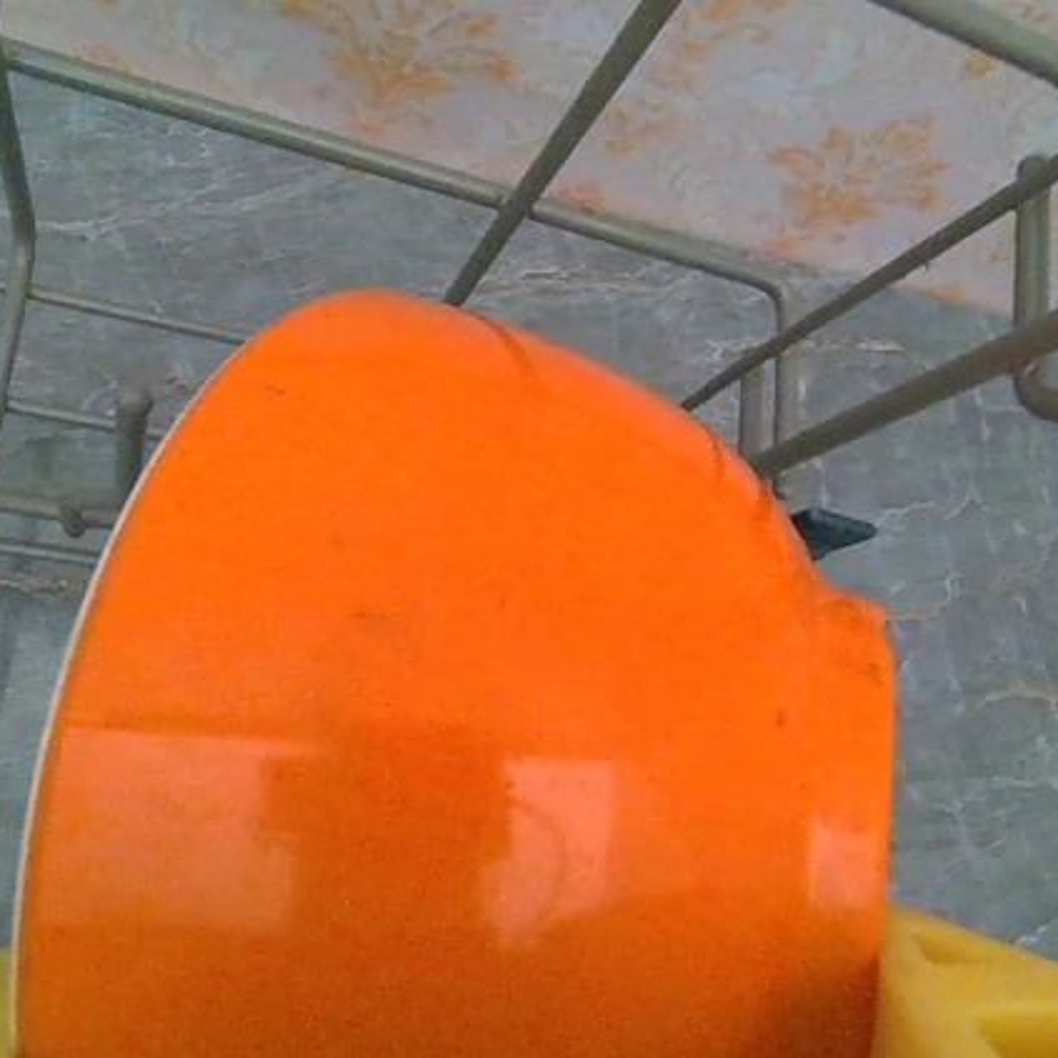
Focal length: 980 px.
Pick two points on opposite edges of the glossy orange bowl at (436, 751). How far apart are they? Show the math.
Actual span ~ 6.6 cm
Opposite edges: (46, 746), (894, 746)
Span in the image = 894 - 46 = 848 px
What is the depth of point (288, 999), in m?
0.065
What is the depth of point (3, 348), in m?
0.200
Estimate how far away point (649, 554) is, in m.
0.079
